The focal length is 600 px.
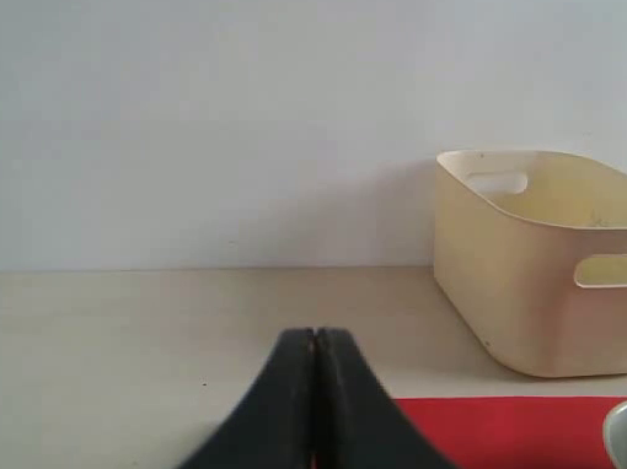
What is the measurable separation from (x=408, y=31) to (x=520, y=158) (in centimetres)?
18.6

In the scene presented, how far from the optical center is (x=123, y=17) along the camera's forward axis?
0.58m

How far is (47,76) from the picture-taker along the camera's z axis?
595 millimetres

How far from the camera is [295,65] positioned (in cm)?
60.8

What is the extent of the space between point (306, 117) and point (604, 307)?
332mm

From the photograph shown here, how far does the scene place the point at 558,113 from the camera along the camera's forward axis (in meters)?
0.65

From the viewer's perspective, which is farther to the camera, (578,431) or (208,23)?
(208,23)

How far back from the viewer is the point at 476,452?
41.5cm

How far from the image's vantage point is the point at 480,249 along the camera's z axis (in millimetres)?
539

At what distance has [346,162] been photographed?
65.5 cm

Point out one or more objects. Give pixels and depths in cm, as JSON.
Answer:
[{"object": "bin", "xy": [552, 262], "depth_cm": 46.3}]

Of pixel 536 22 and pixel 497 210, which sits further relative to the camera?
pixel 536 22

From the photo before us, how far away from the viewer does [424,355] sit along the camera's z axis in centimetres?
54.3

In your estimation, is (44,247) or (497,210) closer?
(497,210)

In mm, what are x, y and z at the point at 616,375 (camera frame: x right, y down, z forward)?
(257, 119, 522)

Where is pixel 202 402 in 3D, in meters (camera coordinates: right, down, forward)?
(-0.086, 0.130, 0.476)

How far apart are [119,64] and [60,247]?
21.5 cm

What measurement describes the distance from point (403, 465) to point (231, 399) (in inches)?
16.77
